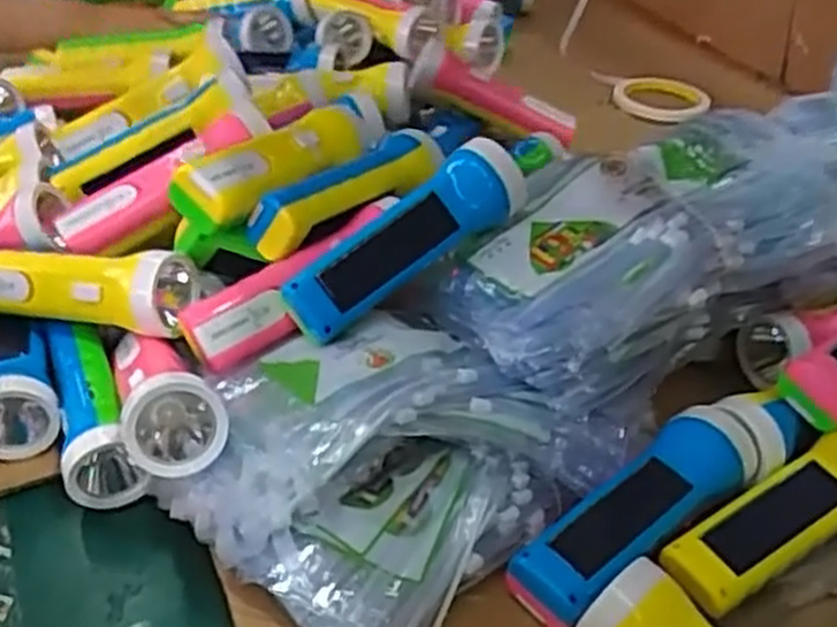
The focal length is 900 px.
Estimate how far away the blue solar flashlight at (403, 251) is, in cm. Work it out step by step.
Edge pixels: (298, 327), (513, 160)
True size ≈ 16.7 cm
Size in the image = sqrt((513 - 298)^2 + (327 - 160)^2) = 272 px
Distance = focal length * true size / size in the image = 900 * 16.7 / 272 = 55.3 cm
